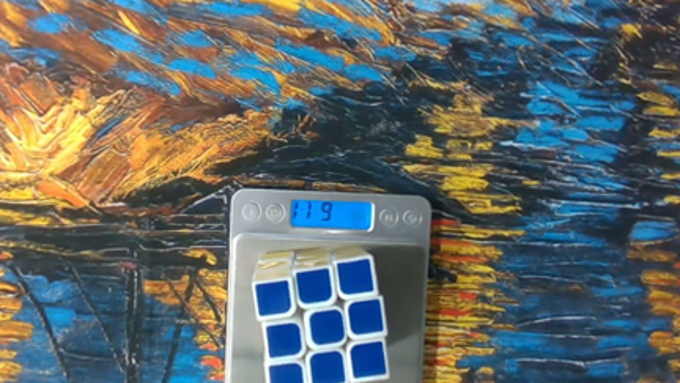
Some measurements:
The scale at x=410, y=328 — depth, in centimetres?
Approximately 37.7 cm.

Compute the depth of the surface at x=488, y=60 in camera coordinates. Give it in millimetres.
Approximately 382 mm.

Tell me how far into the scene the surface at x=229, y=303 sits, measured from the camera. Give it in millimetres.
Approximately 366 mm.

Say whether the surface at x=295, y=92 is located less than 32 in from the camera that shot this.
Yes.

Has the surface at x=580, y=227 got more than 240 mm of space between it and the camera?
Yes.

